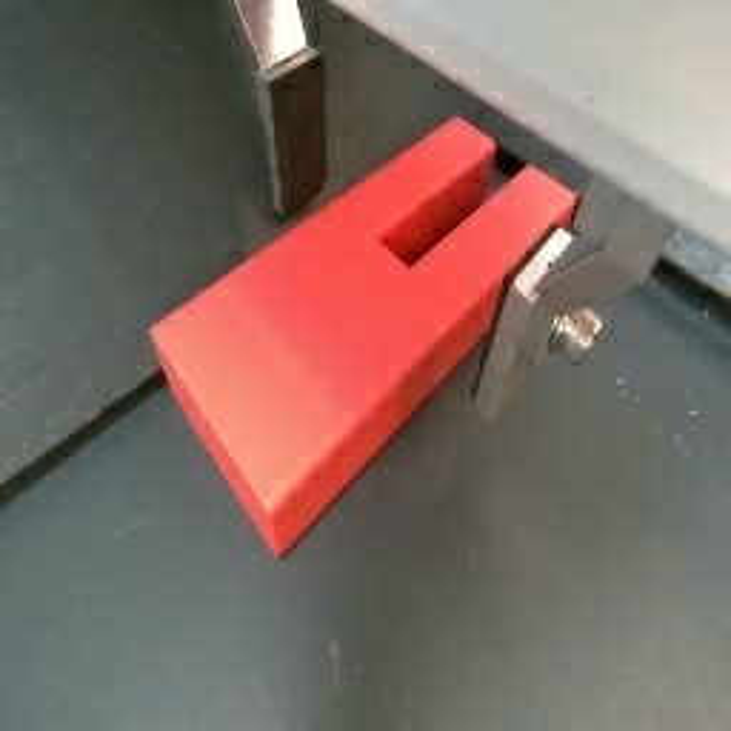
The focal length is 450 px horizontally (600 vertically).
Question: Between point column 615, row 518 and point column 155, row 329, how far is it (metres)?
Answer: 0.148 metres or so.

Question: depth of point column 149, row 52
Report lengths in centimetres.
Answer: Its depth is about 14.5 centimetres.

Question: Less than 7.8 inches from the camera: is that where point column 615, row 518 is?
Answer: Yep

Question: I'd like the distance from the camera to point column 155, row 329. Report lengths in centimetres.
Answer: It's about 13.6 centimetres away.

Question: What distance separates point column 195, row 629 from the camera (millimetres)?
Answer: The depth is 119 millimetres.

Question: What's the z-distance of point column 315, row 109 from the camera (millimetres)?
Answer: Roughly 153 millimetres.

